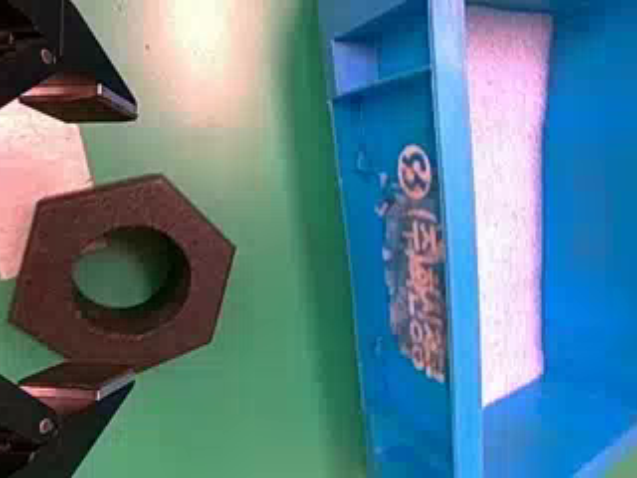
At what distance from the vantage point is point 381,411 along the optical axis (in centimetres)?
31.0

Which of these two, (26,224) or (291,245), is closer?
(26,224)

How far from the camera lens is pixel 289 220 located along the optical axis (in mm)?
278

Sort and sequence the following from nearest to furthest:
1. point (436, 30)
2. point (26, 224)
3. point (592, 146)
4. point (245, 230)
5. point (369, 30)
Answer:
point (436, 30), point (26, 224), point (369, 30), point (245, 230), point (592, 146)

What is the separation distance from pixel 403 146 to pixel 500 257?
179mm

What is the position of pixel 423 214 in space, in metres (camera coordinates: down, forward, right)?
(-0.014, 0.246, 0.060)

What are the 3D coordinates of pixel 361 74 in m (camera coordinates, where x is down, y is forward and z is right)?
(-0.100, 0.260, 0.026)

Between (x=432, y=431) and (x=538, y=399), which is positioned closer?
(x=432, y=431)

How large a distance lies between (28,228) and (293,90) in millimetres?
163

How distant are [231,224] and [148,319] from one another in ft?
0.246

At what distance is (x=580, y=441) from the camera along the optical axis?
0.333 metres

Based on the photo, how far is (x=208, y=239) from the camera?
0.680 ft

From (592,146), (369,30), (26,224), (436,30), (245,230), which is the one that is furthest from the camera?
(592,146)

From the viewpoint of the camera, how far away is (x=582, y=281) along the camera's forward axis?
371 millimetres

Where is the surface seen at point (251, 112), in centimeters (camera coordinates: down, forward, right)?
(-7.5, 25.7, -4.0)

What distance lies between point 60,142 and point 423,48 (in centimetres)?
18.9

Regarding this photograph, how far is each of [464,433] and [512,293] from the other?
189mm

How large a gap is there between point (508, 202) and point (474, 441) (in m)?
0.208

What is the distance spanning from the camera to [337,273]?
30.0cm

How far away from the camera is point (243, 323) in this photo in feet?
0.896

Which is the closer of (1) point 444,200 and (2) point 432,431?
(1) point 444,200

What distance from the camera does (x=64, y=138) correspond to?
216 millimetres

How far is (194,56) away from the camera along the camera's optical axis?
23.9cm
